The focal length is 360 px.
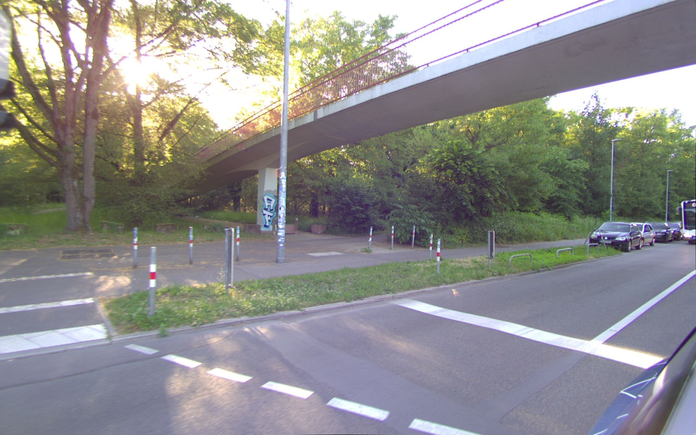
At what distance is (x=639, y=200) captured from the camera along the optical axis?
42094 mm

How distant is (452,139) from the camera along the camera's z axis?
60.7 feet

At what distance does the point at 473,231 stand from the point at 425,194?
3.04 metres

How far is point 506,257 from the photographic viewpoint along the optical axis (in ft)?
38.8

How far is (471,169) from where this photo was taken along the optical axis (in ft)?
57.5

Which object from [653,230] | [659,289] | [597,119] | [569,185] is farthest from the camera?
[597,119]

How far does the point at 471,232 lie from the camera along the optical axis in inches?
670

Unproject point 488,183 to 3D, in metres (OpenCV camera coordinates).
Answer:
(7.31, -1.44, 18.06)

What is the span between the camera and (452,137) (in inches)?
743

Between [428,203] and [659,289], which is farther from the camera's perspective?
[428,203]

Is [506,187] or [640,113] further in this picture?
[640,113]

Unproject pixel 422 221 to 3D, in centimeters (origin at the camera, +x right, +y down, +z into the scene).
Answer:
(347, 33, 1583)

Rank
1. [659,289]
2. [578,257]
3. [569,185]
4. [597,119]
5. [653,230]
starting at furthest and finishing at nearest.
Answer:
1. [597,119]
2. [569,185]
3. [653,230]
4. [578,257]
5. [659,289]

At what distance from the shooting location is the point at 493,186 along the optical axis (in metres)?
16.8

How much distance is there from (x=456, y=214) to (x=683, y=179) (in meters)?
67.2

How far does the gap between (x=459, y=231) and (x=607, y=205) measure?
2400cm

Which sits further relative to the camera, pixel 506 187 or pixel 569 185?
pixel 569 185

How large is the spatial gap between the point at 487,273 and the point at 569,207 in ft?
88.6

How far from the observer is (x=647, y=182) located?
43.2 meters

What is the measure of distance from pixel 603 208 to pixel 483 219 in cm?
2524

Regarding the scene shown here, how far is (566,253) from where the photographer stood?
13.4m

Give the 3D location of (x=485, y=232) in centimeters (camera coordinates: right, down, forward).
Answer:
(693, 91, 1756)

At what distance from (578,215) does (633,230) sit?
1220 centimetres
